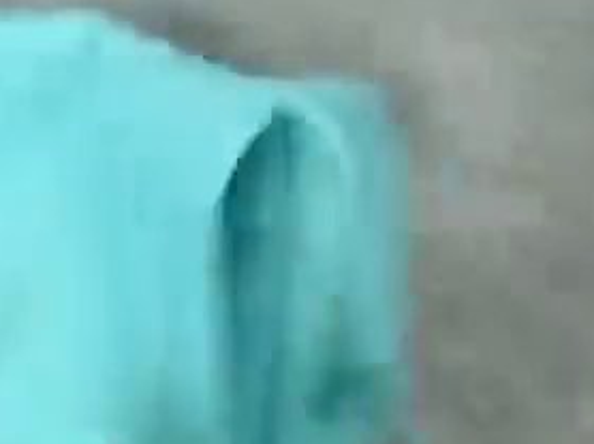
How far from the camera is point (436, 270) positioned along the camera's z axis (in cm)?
18.4

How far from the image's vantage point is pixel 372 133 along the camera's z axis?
6.88 inches

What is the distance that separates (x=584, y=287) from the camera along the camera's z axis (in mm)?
193

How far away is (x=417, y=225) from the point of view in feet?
0.596

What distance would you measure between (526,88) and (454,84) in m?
0.014

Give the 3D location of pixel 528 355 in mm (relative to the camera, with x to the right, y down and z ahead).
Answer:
(45, 26, 191)

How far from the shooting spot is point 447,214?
0.183m

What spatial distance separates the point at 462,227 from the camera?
0.184 meters

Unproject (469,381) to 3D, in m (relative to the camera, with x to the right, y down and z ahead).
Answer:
(0.033, 0.031, 0.188)

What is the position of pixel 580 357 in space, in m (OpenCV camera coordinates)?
(0.055, 0.027, 0.195)

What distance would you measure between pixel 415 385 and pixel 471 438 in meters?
0.017

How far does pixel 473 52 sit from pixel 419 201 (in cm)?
2.8

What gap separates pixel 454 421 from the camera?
18.8cm

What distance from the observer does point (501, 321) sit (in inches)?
7.43

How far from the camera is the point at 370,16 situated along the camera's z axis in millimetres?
175

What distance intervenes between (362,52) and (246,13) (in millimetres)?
22
